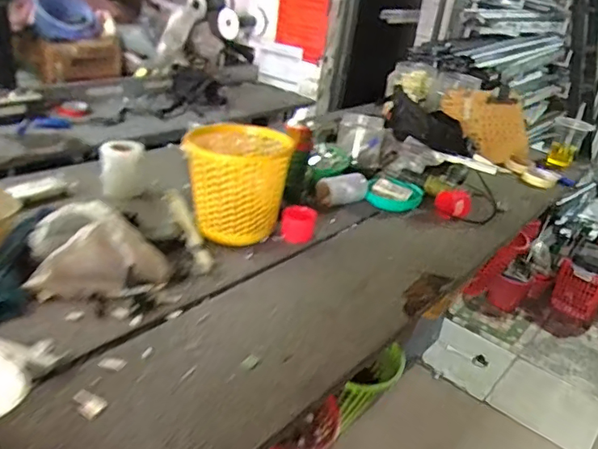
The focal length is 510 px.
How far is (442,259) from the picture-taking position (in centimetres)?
111.6

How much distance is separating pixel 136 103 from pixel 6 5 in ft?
2.189

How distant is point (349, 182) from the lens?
1.262 meters

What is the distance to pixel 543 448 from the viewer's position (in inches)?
87.71

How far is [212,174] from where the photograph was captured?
94.1 cm

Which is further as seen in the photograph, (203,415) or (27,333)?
(27,333)

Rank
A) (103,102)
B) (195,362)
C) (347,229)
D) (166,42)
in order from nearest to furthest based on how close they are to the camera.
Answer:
(195,362), (347,229), (103,102), (166,42)

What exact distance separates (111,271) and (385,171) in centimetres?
86.6

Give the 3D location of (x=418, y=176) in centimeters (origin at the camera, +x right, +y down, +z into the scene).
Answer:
(32.9, -13.3, 142.0)

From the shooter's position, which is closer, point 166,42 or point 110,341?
point 110,341

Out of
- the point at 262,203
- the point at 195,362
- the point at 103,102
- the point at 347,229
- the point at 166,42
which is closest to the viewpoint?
the point at 195,362

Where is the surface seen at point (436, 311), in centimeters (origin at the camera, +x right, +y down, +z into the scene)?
(44.5, 28.1, 166.0)

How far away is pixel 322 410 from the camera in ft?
3.904

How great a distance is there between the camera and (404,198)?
4.438 feet

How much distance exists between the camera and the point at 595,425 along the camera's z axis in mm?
2371

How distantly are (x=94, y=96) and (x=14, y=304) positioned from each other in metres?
1.673

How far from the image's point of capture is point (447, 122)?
1627 millimetres

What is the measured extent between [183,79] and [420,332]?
1686 millimetres

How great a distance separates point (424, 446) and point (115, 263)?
1.714 meters

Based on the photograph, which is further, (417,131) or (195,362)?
(417,131)

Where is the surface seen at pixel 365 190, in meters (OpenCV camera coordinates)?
(0.170, -0.088, 1.309)

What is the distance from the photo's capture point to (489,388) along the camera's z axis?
2.549 meters

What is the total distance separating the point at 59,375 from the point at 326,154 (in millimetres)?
924
